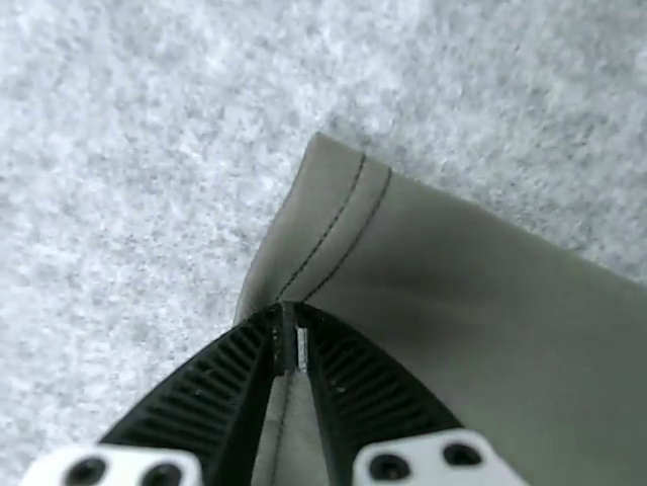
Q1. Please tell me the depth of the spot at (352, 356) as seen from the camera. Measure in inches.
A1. 3.8

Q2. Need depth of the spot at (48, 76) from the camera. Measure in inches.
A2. 4.0

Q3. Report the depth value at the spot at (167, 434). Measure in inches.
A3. 3.2

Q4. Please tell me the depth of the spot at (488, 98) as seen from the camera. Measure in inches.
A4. 4.1

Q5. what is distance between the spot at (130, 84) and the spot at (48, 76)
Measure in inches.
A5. 0.7

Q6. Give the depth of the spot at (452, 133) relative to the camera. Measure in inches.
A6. 4.2

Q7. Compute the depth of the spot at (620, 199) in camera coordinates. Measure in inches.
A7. 4.4

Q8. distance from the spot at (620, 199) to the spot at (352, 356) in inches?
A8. 3.0

